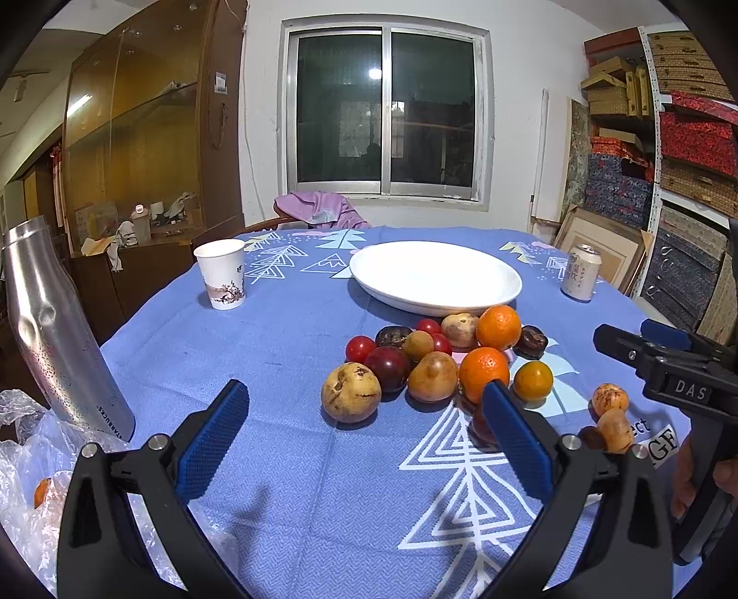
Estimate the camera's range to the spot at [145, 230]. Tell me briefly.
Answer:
About 995 mm.
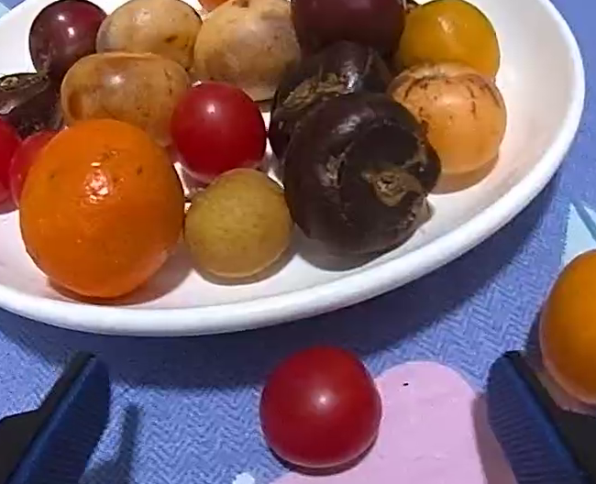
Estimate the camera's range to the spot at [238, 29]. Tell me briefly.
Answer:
About 184 mm.
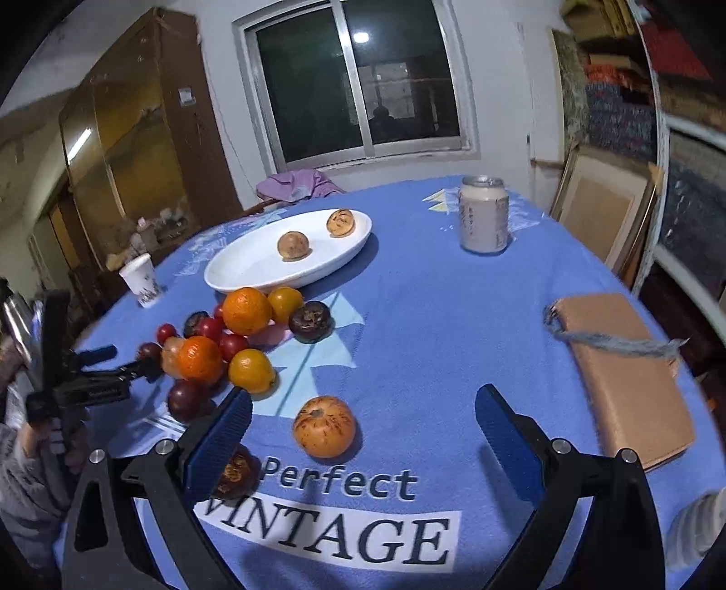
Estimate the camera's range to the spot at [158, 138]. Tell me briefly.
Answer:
About 902 mm.
